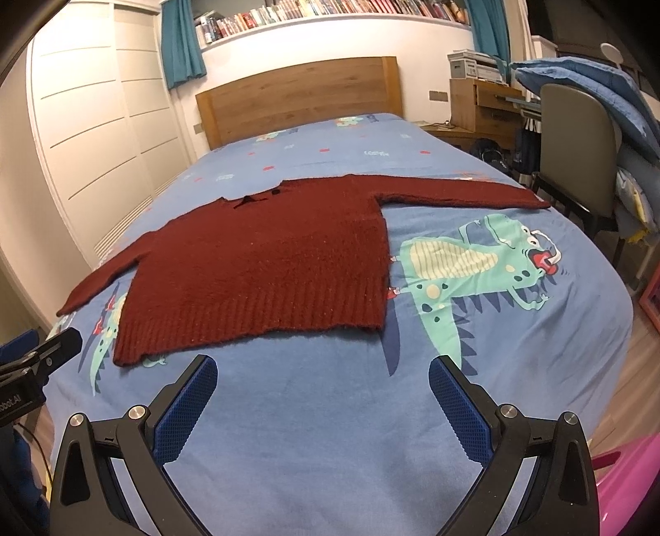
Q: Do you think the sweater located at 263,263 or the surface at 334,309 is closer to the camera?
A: the surface at 334,309
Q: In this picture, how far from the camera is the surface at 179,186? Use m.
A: approx. 0.953 m
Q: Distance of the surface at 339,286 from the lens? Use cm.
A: approx. 31.7 cm
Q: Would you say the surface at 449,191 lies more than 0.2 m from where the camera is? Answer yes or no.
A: yes
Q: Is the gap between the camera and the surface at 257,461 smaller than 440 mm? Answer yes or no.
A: yes
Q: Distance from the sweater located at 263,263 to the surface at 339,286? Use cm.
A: approx. 12.9 cm
